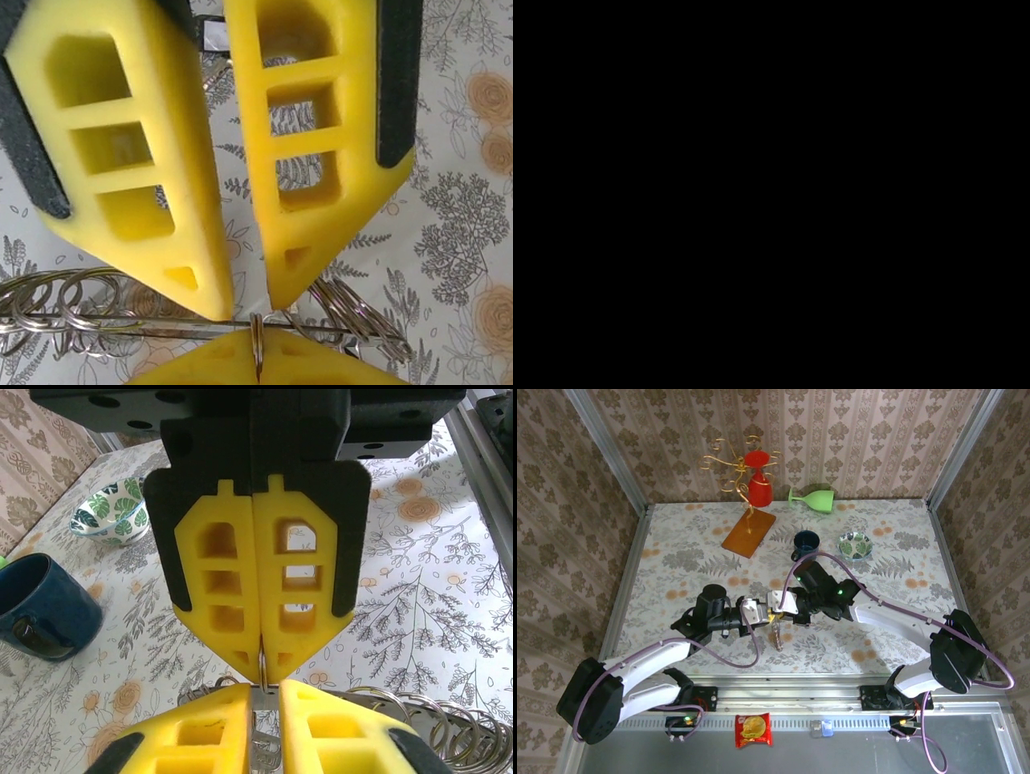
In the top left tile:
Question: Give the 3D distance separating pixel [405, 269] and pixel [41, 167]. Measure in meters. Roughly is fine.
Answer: 0.22 m

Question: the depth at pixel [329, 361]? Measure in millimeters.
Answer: 75 mm

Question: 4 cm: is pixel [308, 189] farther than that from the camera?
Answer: Yes

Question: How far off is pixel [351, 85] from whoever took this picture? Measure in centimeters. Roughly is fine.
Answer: 6 cm

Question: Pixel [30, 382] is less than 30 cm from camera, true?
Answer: Yes

